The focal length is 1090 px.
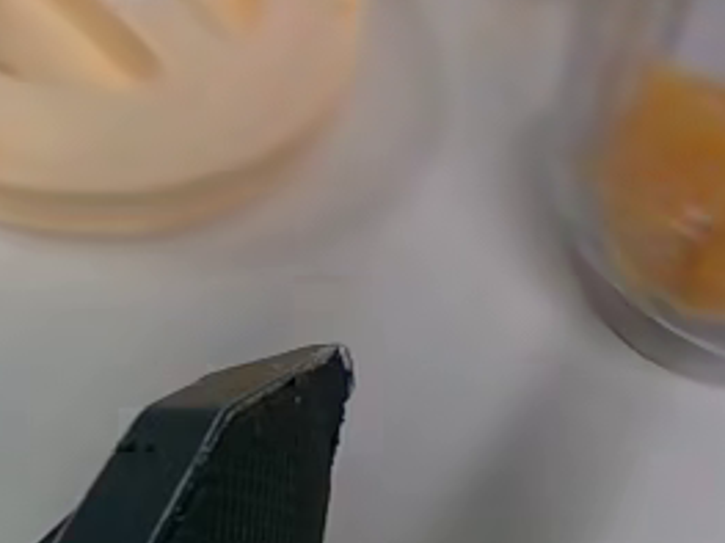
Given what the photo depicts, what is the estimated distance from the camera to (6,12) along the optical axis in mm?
268

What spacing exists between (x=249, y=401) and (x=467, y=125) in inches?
8.70

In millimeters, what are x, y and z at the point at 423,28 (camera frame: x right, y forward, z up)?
(18, 315, 69)

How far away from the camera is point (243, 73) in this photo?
0.283m

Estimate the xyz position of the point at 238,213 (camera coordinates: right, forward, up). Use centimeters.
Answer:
(-2.8, 26.6, 1.3)

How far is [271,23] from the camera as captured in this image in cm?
29.5

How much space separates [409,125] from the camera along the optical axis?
291mm

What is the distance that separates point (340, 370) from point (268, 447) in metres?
0.023

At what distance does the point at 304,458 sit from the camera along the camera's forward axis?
0.301ft

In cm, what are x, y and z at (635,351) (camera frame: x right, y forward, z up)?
(6.7, 25.8, -1.9)

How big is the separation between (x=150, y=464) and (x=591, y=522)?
17.9cm

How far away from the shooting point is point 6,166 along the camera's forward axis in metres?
0.245

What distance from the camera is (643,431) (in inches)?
9.76

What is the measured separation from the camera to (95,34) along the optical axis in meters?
0.270

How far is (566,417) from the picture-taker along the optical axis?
0.814 ft
